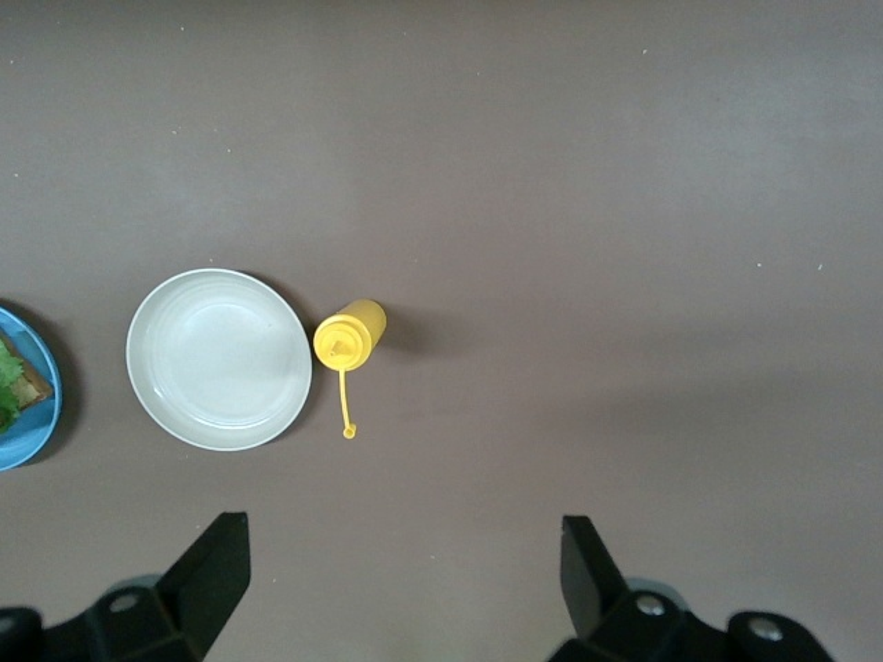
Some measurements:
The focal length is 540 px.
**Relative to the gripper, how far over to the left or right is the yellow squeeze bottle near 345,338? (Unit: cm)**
Just about 6.5cm to the left.

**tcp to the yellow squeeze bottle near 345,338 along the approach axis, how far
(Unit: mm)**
The yellow squeeze bottle near 345,338 is 261mm ahead.

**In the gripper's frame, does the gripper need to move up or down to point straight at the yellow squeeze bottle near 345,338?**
The gripper should go up.

